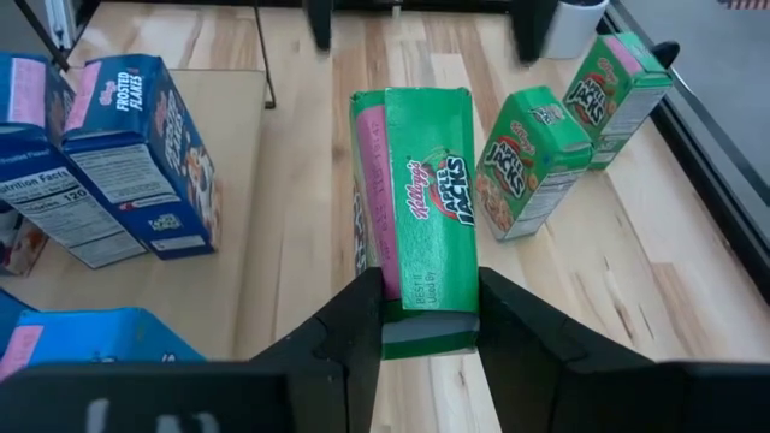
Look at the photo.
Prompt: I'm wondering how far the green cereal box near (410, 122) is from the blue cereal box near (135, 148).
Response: Best guess: 16.6 cm.

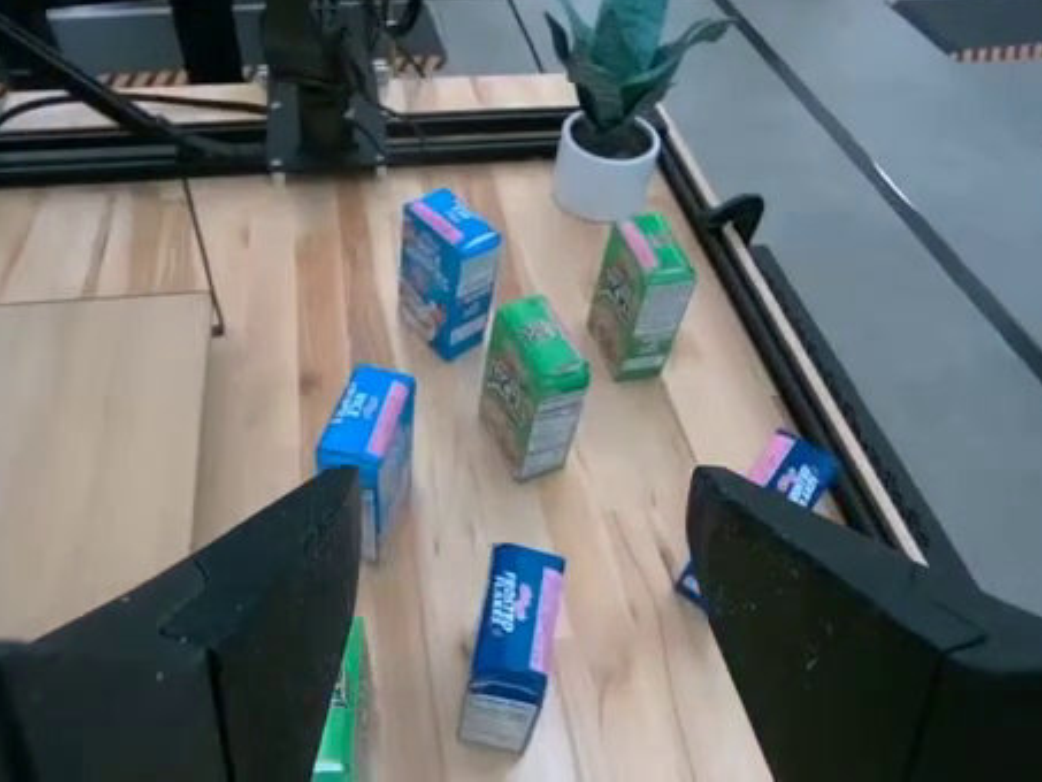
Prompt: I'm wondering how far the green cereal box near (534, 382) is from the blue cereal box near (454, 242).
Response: Best guess: 13.6 cm.

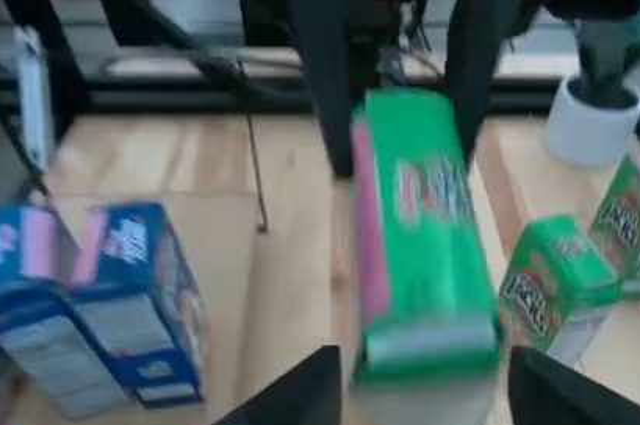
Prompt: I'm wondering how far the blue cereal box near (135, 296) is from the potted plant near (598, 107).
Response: Best guess: 55.9 cm.

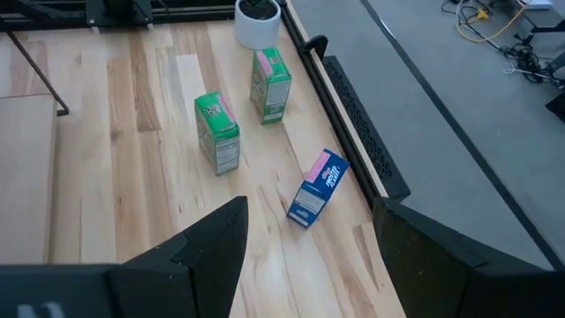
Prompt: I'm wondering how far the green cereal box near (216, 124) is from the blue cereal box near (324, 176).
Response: Best guess: 16.2 cm.

